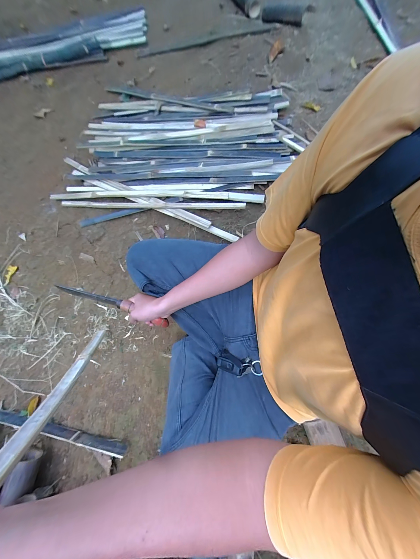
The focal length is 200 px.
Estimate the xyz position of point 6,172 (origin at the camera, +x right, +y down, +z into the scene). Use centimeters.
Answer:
(-116.7, -61.5, 114.6)

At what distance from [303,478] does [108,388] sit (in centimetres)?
75.2

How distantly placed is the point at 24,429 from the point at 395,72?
0.63 meters

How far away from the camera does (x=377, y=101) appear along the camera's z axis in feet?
0.57

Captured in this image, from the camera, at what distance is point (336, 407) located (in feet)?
0.76

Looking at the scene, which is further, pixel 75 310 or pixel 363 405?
pixel 75 310

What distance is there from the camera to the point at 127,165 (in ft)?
3.31

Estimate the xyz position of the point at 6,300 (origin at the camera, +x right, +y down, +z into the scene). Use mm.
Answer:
(-918, 96, 902)

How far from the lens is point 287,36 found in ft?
4.26

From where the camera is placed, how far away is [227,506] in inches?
8.43

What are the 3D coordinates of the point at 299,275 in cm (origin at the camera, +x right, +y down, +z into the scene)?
(11.7, -0.5, 26.2)

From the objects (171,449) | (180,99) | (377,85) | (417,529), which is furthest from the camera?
(180,99)

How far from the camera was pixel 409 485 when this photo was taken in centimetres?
15.9

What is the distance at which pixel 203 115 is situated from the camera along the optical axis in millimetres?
1067

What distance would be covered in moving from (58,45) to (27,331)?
2.29m

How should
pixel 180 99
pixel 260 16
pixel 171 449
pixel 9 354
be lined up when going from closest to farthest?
1. pixel 171 449
2. pixel 9 354
3. pixel 180 99
4. pixel 260 16

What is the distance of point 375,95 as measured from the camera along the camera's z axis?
0.18m

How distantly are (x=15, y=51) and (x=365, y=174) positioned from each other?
279.2 centimetres

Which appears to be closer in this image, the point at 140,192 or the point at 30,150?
the point at 140,192

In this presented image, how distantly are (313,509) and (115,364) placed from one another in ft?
2.48

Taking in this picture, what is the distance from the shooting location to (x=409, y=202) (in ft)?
0.50

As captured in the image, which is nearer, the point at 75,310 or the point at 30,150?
the point at 75,310

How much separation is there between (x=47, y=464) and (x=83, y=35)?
283.0 cm
